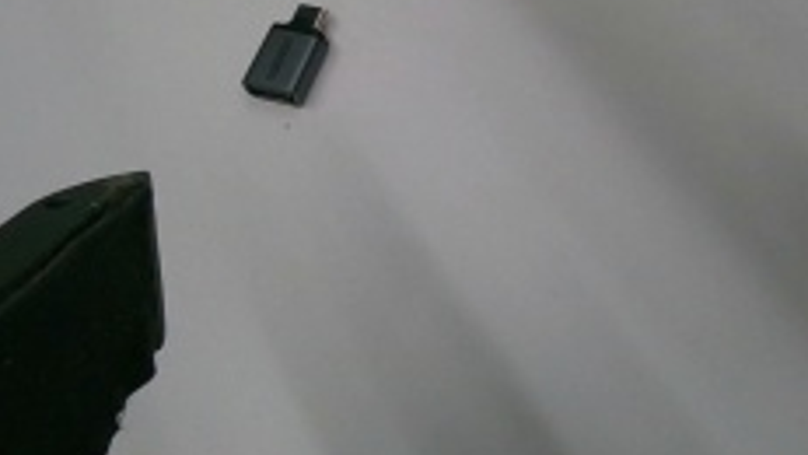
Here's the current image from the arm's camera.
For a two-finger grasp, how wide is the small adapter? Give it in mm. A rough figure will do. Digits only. 16
